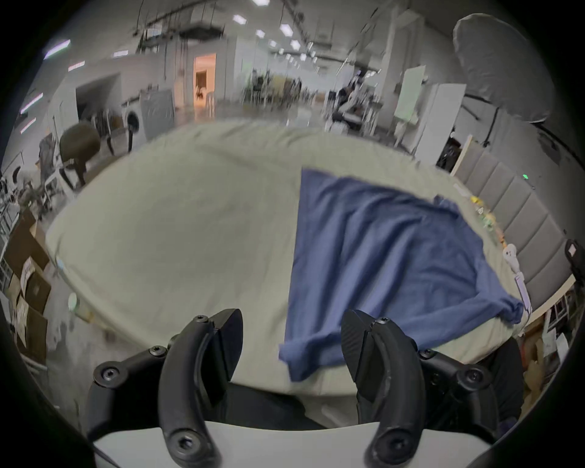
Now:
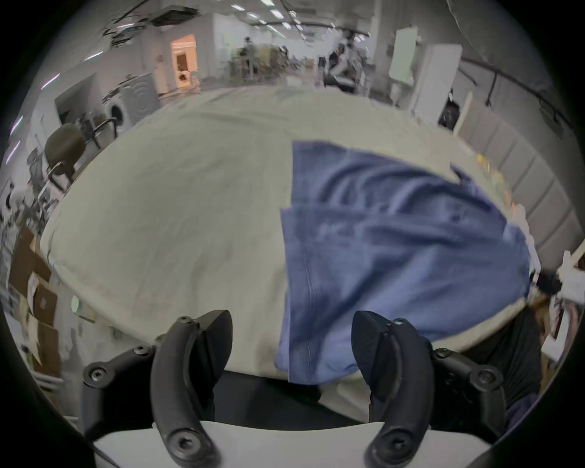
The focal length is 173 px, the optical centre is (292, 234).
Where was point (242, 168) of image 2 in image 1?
[251, 219]
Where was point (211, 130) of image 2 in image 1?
[224, 171]
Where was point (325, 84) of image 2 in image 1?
[334, 119]
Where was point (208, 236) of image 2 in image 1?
[221, 280]
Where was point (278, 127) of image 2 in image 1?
[285, 177]
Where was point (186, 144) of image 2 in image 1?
[200, 181]
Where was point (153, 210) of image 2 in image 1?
[170, 245]
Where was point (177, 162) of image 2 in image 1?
[192, 200]
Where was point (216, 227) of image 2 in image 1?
[228, 272]
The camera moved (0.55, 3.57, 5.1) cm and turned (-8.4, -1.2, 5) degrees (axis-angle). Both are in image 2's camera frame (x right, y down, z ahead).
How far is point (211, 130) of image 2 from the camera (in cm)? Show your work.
Same point in image 1: (224, 171)
Lens distortion: too large to triangulate
Depth by eye: about 31.8 cm
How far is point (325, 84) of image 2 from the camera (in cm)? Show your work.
Same point in image 1: (334, 119)
Lens distortion: too large to triangulate
Depth by eye: about 273.3 cm
